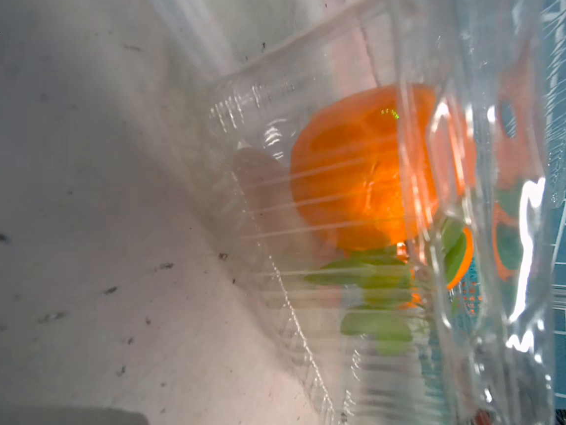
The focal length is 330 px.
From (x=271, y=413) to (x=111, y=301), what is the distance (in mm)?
87

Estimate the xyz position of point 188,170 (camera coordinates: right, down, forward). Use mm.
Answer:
(-28, -11, 108)

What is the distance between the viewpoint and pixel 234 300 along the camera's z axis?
12.2cm

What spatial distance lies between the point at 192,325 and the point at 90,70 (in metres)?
0.069

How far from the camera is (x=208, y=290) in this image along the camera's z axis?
0.112m

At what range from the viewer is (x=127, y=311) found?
0.295ft

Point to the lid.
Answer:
(494,136)

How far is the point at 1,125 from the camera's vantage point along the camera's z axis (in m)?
0.073

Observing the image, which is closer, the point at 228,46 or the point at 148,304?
the point at 148,304

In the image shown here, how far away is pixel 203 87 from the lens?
0.372 ft

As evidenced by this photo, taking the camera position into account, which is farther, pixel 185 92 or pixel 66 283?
pixel 185 92

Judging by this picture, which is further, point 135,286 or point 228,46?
point 228,46

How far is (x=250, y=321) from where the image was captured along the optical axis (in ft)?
0.421

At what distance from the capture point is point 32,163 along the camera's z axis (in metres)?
0.077

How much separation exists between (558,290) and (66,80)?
35.93 inches

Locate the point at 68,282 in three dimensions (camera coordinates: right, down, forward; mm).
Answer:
(-48, 15, 80)

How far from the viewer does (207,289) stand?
0.366ft
